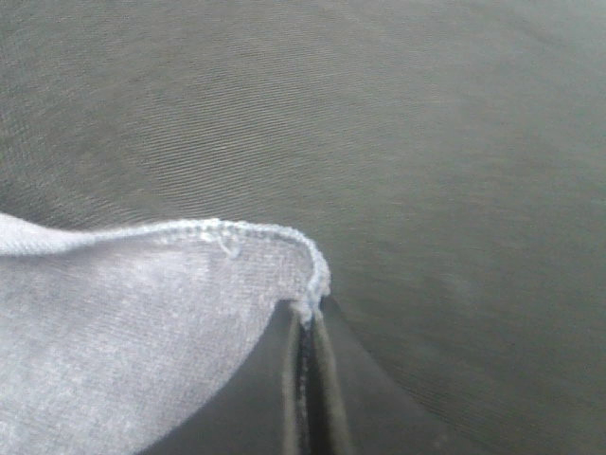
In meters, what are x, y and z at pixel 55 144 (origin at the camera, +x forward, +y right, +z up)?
(0.191, -0.099, 0.027)

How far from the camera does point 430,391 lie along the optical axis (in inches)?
7.27

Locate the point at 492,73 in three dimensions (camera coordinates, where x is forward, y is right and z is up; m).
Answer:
(0.311, 0.123, 0.090)

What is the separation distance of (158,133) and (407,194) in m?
0.121

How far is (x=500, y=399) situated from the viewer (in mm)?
192

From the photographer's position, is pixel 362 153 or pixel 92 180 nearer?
pixel 92 180

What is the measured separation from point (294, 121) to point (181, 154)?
0.200ft

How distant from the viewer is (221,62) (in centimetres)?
24.3

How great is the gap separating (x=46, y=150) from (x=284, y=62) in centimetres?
12.7

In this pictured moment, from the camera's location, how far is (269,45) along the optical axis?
0.261 m

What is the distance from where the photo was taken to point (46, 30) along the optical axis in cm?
22.1

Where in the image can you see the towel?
[124, 332]

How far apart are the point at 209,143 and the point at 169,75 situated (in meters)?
0.043

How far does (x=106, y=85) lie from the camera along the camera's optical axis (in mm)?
214

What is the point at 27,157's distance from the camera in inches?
7.30

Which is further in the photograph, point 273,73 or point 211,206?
point 273,73

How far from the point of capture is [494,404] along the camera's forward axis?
190mm

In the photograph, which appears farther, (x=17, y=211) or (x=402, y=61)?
(x=402, y=61)
